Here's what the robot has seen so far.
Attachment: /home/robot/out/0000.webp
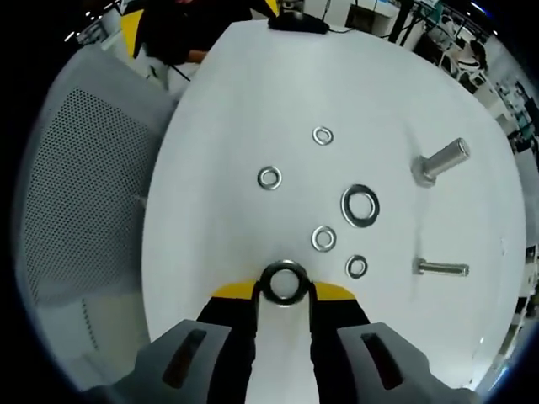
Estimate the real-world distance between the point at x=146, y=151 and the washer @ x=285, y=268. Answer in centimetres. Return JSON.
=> {"value_cm": 18.4}
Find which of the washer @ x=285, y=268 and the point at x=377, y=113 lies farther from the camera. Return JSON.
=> {"value": "point at x=377, y=113"}
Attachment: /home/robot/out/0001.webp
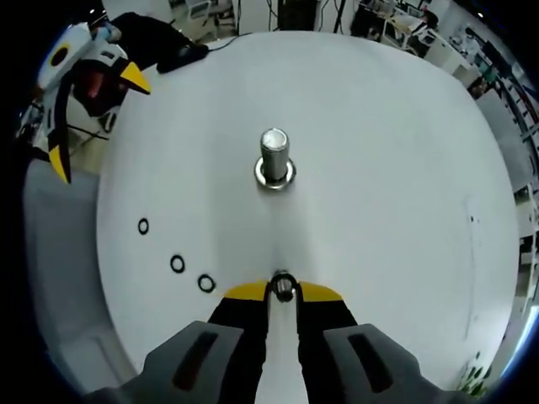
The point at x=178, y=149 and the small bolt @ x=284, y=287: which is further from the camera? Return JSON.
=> {"value": "point at x=178, y=149"}
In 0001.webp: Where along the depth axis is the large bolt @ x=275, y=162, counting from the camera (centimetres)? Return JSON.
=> {"value_cm": 12.2}
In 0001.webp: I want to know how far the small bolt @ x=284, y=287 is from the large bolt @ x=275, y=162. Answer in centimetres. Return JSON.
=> {"value_cm": 9.1}
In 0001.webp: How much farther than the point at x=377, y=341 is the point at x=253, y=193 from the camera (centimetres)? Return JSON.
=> {"value_cm": 12.3}
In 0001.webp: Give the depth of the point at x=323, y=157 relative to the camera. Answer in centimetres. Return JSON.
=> {"value_cm": 17.5}
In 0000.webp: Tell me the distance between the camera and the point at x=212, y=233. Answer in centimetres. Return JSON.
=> {"value_cm": 13.1}
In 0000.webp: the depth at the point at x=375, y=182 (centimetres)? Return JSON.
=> {"value_cm": 13.7}
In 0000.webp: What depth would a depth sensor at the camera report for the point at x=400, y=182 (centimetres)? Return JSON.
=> {"value_cm": 13.7}
